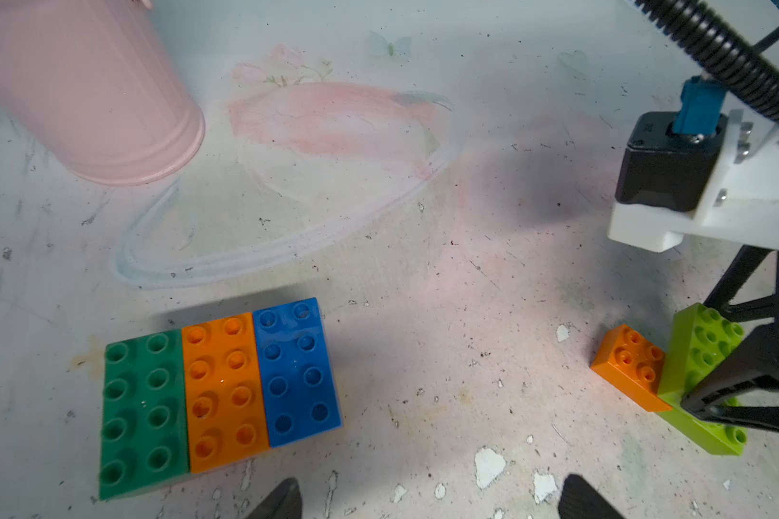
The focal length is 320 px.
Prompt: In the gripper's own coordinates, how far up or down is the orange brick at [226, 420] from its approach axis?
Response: down 2.4 cm

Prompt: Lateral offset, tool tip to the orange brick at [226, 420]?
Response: left 9.3 cm

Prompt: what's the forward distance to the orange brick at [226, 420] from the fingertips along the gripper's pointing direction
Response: 4.5 cm

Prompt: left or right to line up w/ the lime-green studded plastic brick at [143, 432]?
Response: left

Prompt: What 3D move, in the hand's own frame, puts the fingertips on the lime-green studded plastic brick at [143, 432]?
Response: left 12.5 cm / down 2.3 cm / forward 3.8 cm

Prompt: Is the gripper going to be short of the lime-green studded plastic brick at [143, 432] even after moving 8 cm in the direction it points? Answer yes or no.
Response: no

